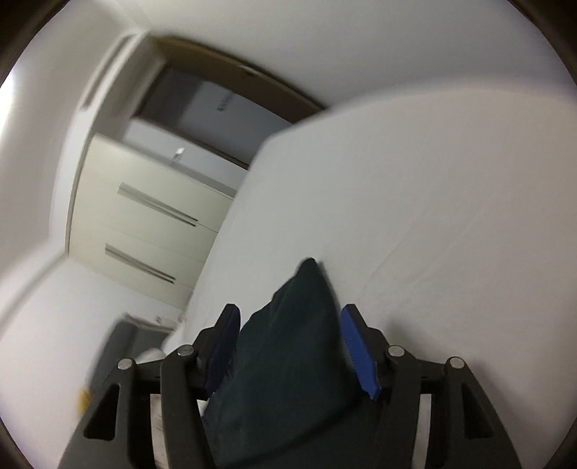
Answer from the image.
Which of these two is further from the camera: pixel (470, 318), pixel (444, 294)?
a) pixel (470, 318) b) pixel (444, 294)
b

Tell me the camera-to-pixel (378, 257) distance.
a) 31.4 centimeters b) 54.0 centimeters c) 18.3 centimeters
c

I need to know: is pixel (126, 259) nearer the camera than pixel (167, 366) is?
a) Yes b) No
b

